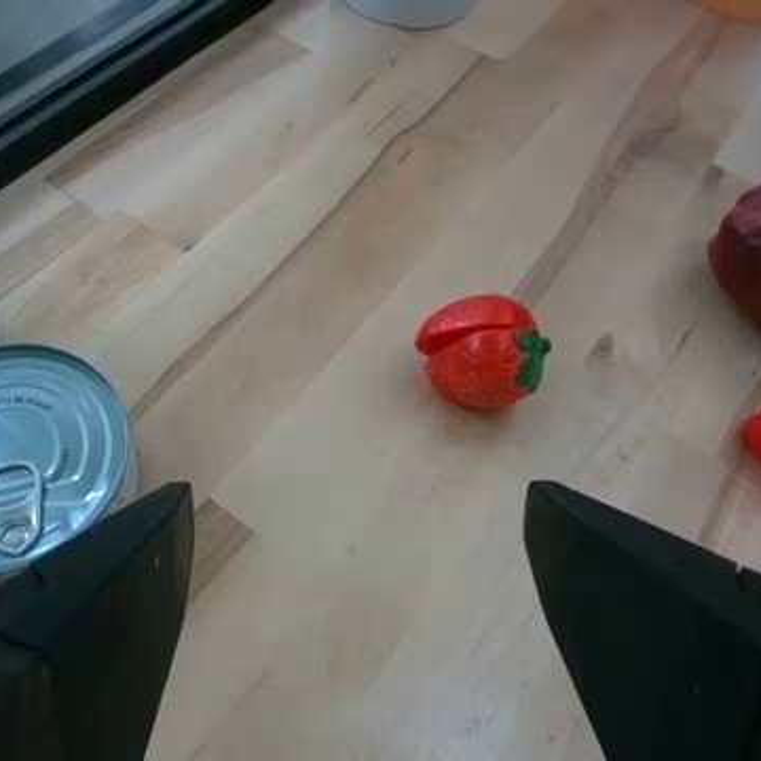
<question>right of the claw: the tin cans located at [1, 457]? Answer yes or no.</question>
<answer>no</answer>
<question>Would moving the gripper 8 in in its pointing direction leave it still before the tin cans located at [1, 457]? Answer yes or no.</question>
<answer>no</answer>
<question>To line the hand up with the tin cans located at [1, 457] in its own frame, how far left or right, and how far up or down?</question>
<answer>4.4 in left and 1.8 in down</answer>
